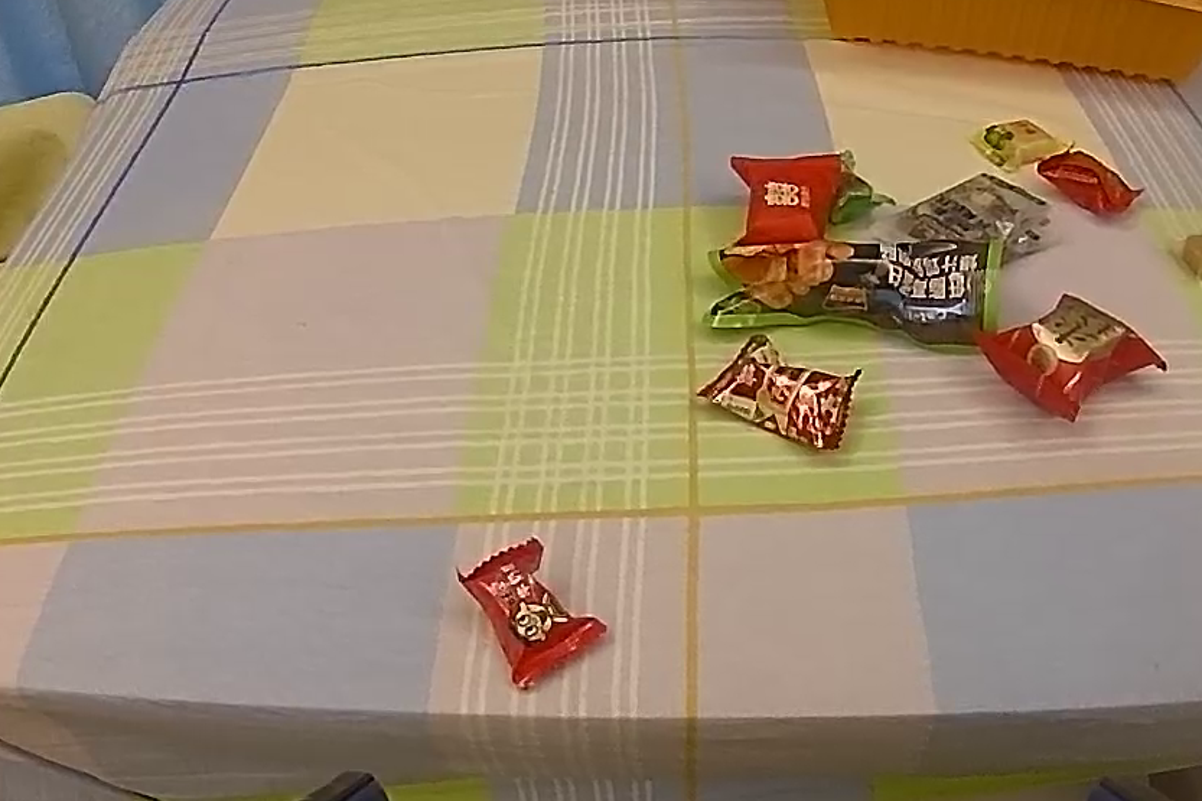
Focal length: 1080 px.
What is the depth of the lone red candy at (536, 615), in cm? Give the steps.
Actual span ≈ 3.9 cm
Edge pixels: (500, 551), (565, 667)
Span in the image = √((565 − 500)² + (667 − 551)²) = 133 px
Depth = focal length × actual span / span in the image = 1080 × 3.9 / 133 = 31.7 cm
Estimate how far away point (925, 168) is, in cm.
49.9
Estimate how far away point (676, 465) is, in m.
0.369
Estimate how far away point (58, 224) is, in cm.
46.0
